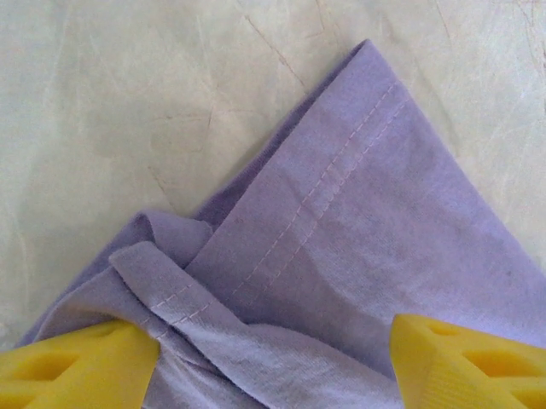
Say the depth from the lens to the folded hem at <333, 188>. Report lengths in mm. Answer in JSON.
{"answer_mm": 105}
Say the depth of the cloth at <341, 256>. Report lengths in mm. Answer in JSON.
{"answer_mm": 108}
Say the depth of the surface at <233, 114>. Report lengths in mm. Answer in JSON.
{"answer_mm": 93}
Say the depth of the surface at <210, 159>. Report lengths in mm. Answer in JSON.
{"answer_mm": 94}
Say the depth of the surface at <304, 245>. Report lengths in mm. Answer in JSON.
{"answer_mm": 103}
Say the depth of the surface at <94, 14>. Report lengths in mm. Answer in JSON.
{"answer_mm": 79}
